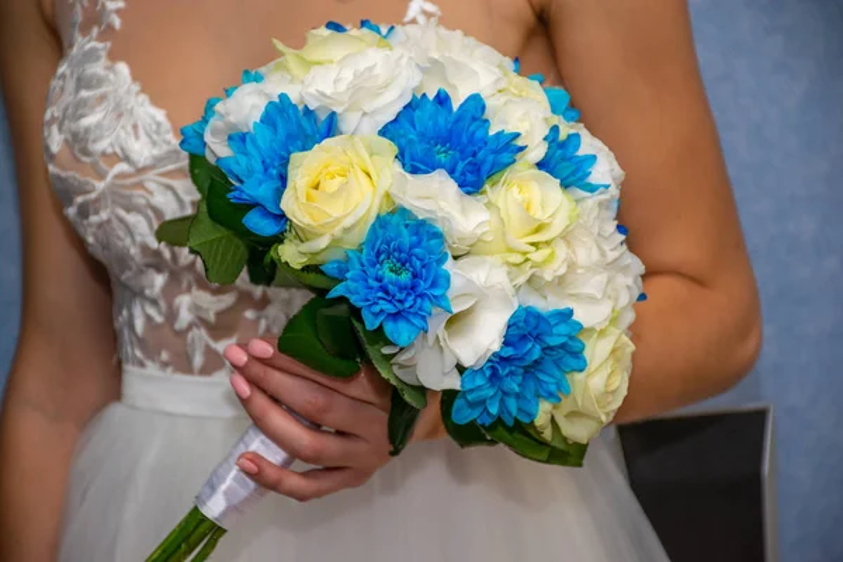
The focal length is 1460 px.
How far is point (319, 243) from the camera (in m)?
0.715
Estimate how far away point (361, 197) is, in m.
0.713
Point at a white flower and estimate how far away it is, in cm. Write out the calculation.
Location: (461, 326)
Endpoints: (416, 384), (503, 267)
Span in the image = sqrt((503 - 416)^2 + (384 - 267)^2) = 146 px
Real span: about 7.2 cm
Distance = focal length * real span / span in the image = 1460 * 7.2 / 146 = 72.0 cm
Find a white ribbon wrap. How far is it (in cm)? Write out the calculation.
Location: (235, 482)
Endpoints: (210, 519), (269, 439)
Span in the image = sqrt((269 - 210)^2 + (519 - 439)^2) = 99 px
Real span: about 5.5 cm
Distance = focal length * real span / span in the image = 1460 * 5.5 / 99 = 81.1 cm
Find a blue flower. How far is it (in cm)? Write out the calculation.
Location: (451, 139)
Endpoints: (384, 125), (514, 159)
Span in the image = sqrt((514 - 384)^2 + (159 - 125)^2) = 134 px
Real span: about 6.7 cm
Distance = focal length * real span / span in the image = 1460 * 6.7 / 134 = 73.0 cm
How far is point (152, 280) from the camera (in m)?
0.978
